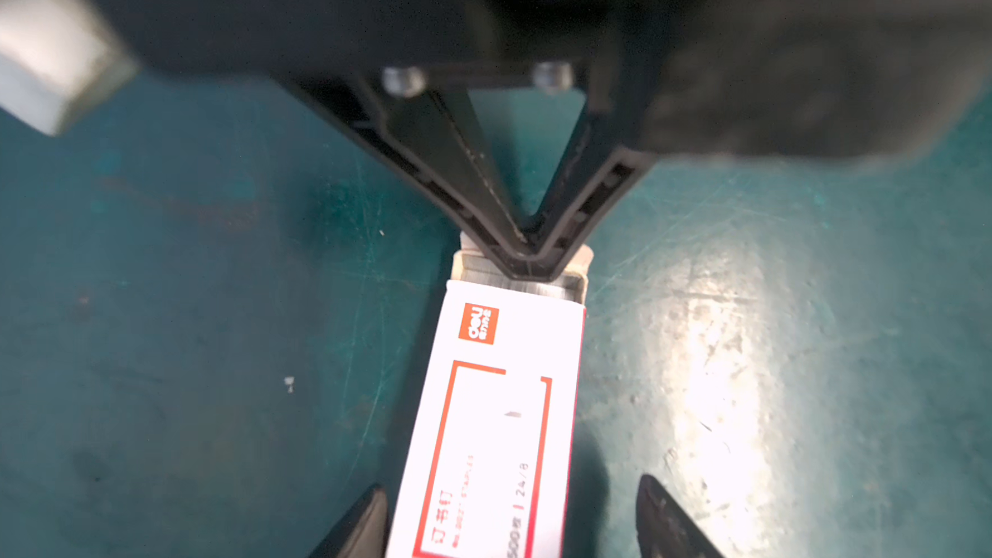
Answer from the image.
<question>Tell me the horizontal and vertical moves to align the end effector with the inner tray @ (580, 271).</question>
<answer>2.1 cm right, 4.2 cm up.</answer>
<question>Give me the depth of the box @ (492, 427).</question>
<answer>9.4 cm.</answer>
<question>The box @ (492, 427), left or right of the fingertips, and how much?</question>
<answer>0.3 cm left.</answer>
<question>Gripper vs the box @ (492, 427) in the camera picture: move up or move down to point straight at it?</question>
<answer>Up.</answer>
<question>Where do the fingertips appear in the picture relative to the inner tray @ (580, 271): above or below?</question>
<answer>Below.</answer>
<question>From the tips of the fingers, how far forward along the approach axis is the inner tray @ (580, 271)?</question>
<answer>3.2 cm.</answer>
